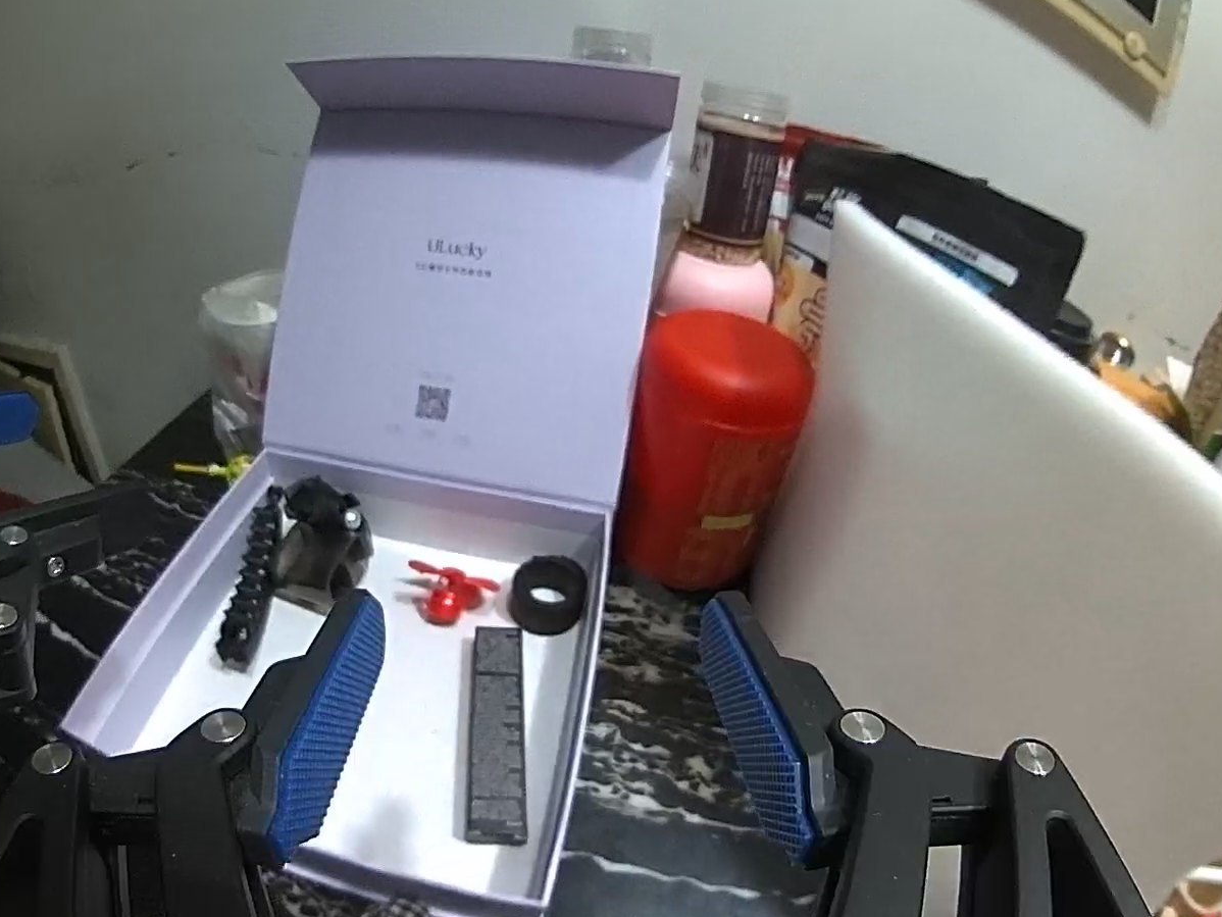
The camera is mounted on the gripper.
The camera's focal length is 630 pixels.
Query: How much jaw opening does the red canister at column 722, row 393 require? [inches] A rough figure will do. Don't use digits.
Result: Three inches
Query: From the camera, how far is the red canister at column 722, row 393? [inches] A rough figure will do. Don't use digits.
Result: Twelve inches
Query: From this vantage point, how far off is the box at column 467, row 272? [inches] A rough figure will do. Don't use digits.
Result: Fourteen inches
Query: dist the box at column 467, row 272 to the red canister at column 722, row 393? [inches] A rough figure will do. Don't use digits.
Result: Six inches
